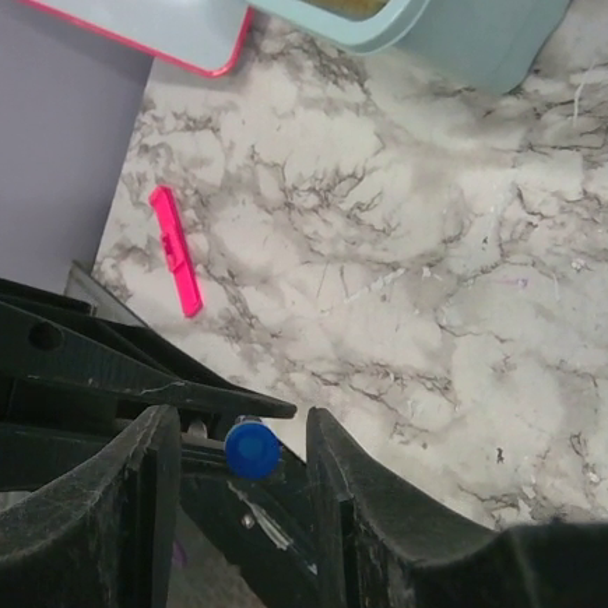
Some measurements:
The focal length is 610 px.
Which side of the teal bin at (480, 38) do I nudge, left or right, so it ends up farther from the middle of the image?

Left

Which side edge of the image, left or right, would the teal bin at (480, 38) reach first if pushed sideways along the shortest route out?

Right

